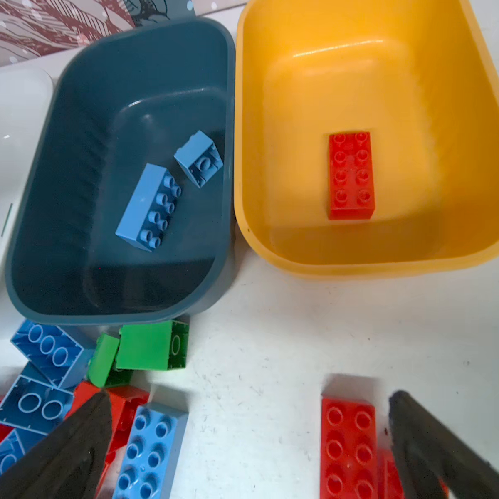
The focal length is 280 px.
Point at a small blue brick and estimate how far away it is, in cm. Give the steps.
Location: (150, 206)
Edge pixels: (133, 245), (167, 171)
Apparent size = √((167 - 133)² + (245 - 171)²) = 81 px
Physical size ≈ 6.5 cm
Distance from the camera = focal length · physical size / apparent size = 280 · 6.5 / 81 = 22.5 cm
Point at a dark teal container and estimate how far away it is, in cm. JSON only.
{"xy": [145, 89], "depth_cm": 29.5}
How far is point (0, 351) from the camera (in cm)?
25.1
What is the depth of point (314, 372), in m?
0.198
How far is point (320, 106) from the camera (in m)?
0.263
